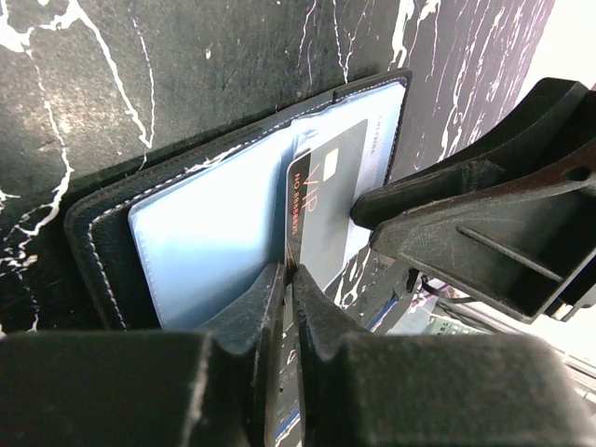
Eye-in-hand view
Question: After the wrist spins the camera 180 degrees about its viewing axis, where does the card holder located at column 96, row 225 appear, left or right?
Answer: Right.

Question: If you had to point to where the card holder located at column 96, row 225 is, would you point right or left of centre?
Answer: Left.

